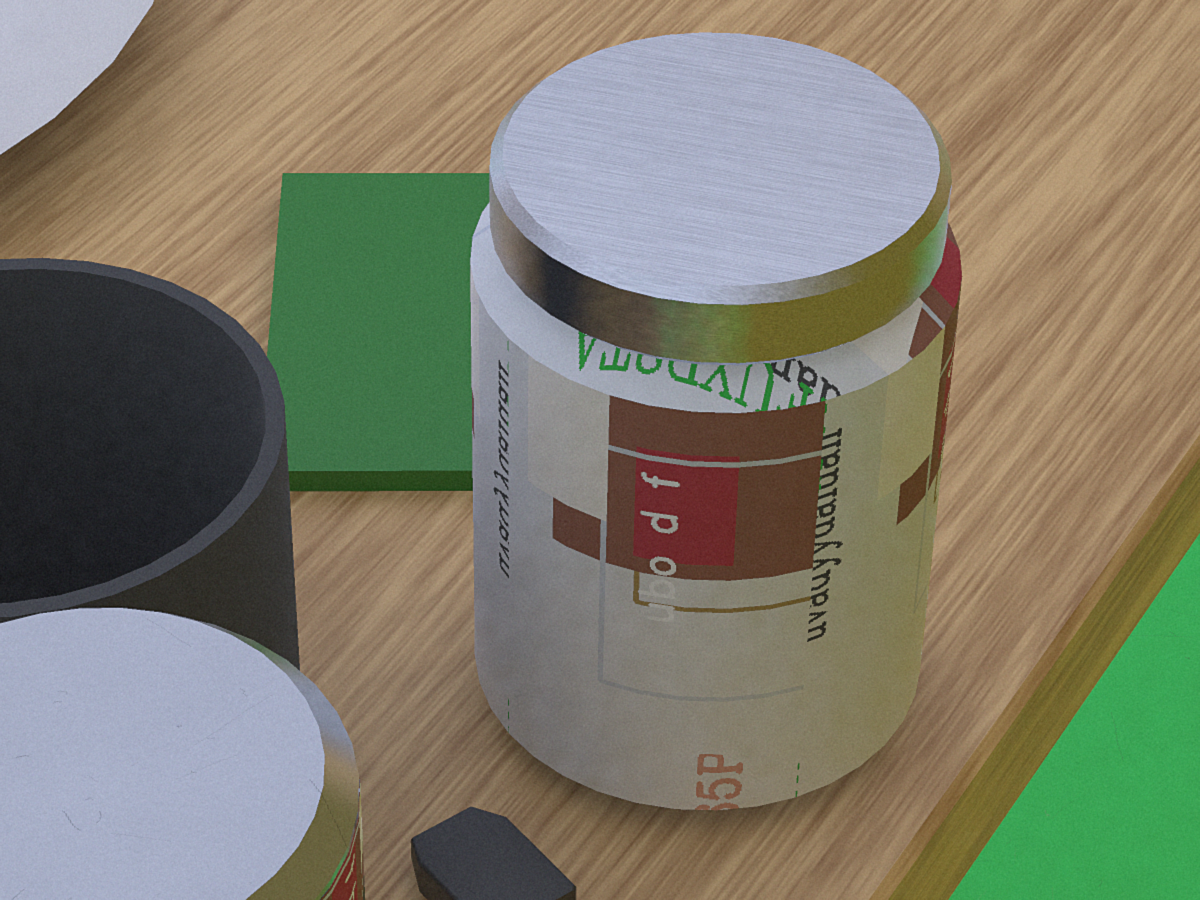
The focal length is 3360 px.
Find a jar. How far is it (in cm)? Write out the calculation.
Pixel: (709, 416)
Opposite edges: (716, 33), (716, 809)
Apparent span = 809 − 33 = 776 px
Real span ≈ 12.7 cm
Depth = focal length × real span ÷ apparent span = 3360 × 12.7 ÷ 776 = 55.0 cm
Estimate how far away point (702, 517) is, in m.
0.515
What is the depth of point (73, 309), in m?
0.554
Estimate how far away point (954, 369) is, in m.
0.656
